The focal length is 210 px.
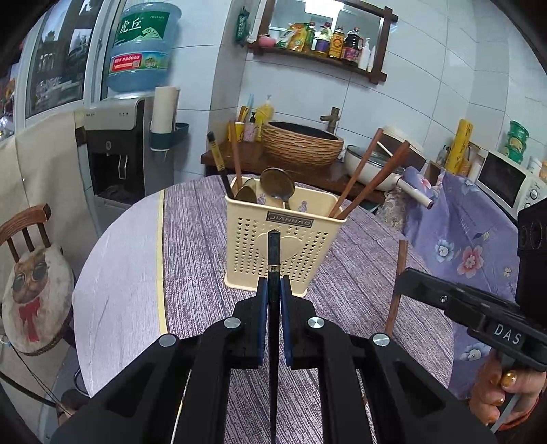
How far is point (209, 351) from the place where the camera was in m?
0.06

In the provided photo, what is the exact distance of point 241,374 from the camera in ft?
0.67

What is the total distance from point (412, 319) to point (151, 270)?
473mm

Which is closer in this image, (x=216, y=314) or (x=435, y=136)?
(x=216, y=314)

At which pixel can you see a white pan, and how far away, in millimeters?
(373,164), 731 millimeters

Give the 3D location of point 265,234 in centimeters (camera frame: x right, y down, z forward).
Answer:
(-1.0, 0.7, 24.6)

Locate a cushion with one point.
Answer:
[34, 290]

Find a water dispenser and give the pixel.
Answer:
(116,150)

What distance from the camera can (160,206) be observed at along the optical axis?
1.432ft

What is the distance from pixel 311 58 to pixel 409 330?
1.22 meters

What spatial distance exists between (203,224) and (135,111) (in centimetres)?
47.0

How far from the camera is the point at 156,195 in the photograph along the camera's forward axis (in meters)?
0.47

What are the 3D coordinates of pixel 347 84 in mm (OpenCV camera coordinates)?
(404, -804, 907)

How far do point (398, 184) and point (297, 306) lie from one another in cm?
83.7

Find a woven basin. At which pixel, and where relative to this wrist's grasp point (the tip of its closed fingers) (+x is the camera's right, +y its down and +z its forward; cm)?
[301,142], offset (10.3, -36.5, 61.3)

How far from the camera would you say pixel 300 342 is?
70 mm

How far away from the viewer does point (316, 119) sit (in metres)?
1.05

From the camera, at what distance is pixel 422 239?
0.75 m

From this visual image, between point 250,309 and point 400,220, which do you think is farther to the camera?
point 400,220

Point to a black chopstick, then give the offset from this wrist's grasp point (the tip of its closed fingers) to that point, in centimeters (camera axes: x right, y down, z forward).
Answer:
(219, 164), offset (-5.5, -10.0, 6.8)

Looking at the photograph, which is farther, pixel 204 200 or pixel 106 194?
pixel 106 194

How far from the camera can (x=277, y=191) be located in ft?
0.90

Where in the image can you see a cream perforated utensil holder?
[285,249]
